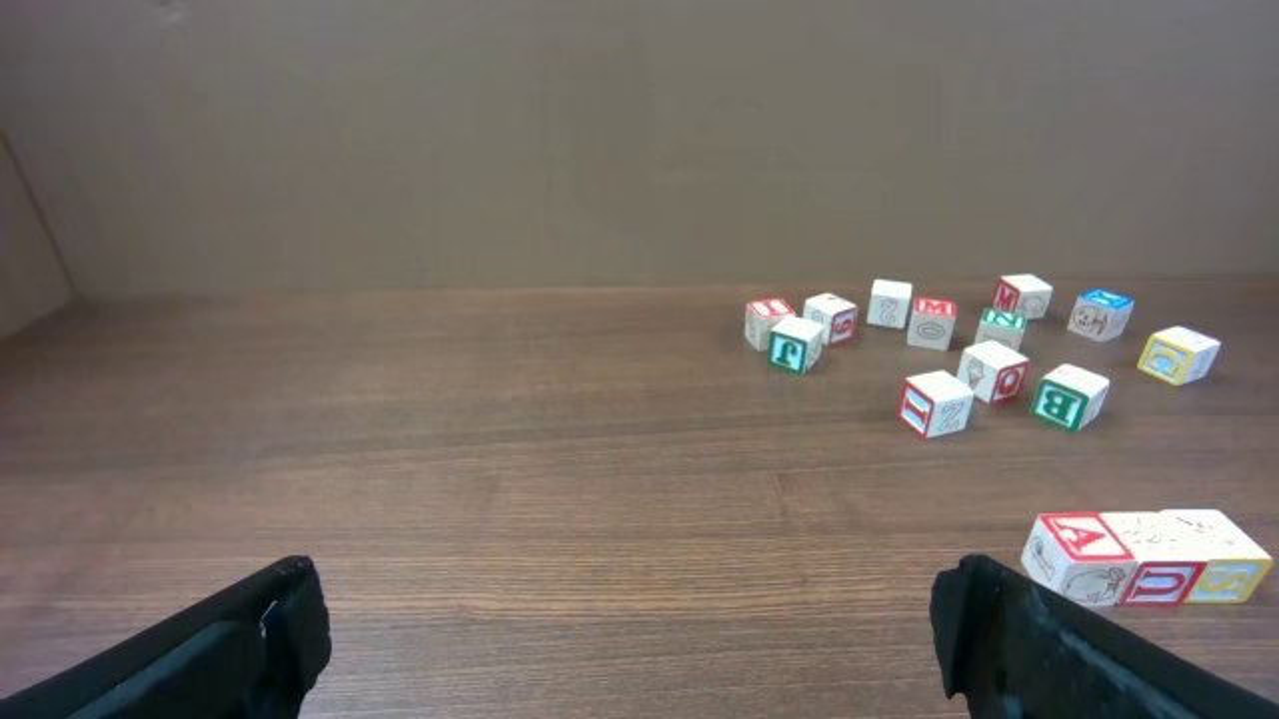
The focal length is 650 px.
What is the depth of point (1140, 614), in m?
0.295
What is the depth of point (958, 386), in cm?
40.7
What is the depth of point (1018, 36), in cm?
52.7
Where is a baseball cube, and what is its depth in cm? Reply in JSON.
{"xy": [1180, 356], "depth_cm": 45.5}
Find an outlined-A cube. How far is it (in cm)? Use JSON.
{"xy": [992, 366], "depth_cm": 43.4}
